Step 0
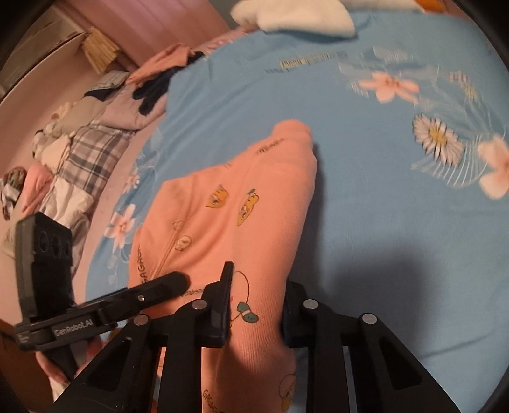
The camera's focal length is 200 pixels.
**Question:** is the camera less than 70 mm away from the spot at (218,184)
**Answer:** no

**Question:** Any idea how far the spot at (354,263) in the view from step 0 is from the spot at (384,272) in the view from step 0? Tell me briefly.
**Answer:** About 23 mm, straight-line.

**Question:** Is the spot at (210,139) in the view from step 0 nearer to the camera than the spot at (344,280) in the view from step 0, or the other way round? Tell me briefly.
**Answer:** I'd say the spot at (344,280) in the view from step 0.

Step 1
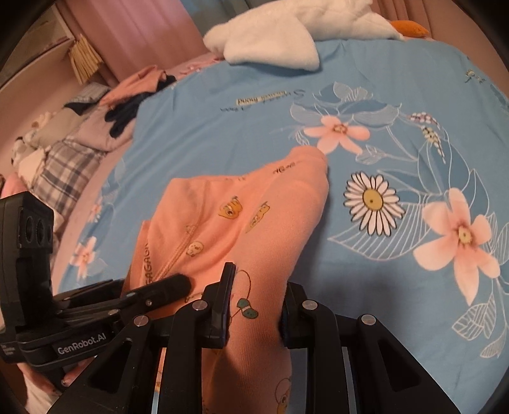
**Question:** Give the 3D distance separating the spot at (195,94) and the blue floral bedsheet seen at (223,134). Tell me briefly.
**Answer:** About 260 mm apart.

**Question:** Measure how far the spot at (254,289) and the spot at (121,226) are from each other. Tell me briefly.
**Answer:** That's roughly 321 mm.

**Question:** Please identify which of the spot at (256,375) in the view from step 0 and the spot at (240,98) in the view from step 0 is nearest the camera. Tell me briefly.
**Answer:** Looks like the spot at (256,375) in the view from step 0.

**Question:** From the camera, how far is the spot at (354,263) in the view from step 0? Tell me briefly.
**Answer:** The spot at (354,263) in the view from step 0 sits about 117 mm away.

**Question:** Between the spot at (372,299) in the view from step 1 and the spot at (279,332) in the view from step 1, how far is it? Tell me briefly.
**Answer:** About 85 mm, straight-line.

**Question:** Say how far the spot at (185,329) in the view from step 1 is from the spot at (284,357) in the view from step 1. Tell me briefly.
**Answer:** Close to 47 mm.

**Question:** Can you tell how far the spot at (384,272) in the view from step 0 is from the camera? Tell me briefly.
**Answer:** It's roughly 104 mm from the lens.

